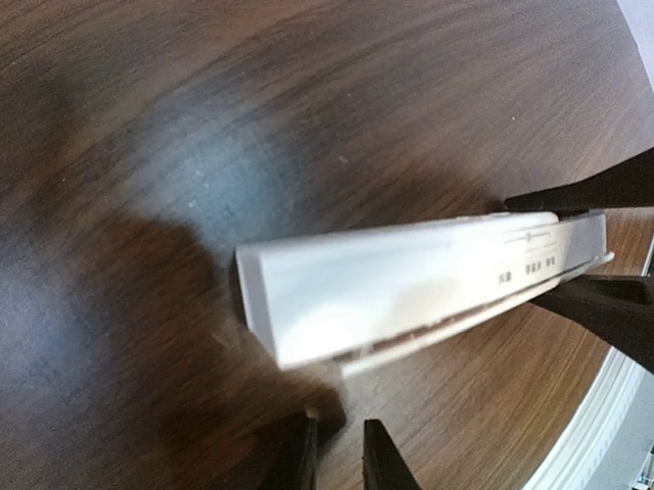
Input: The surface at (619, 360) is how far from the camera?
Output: 8.5 in
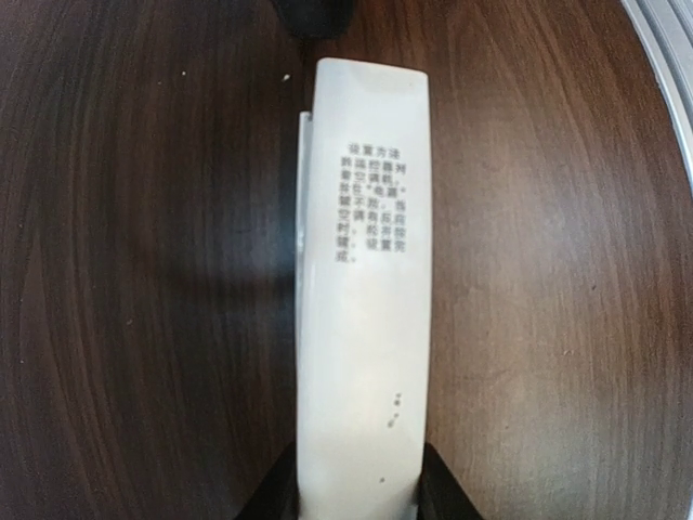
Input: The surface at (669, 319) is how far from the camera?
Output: 3.9 in
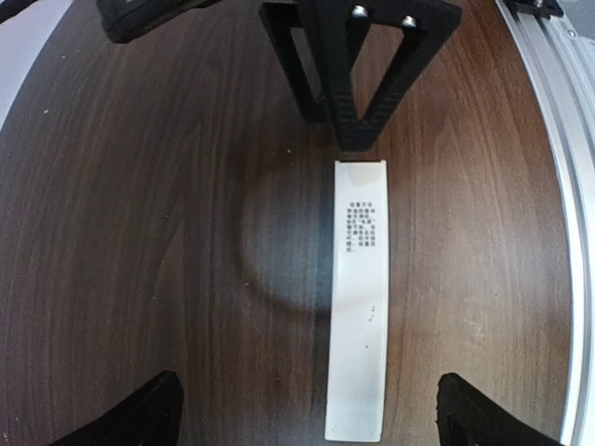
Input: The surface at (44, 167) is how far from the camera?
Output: 10.3 in
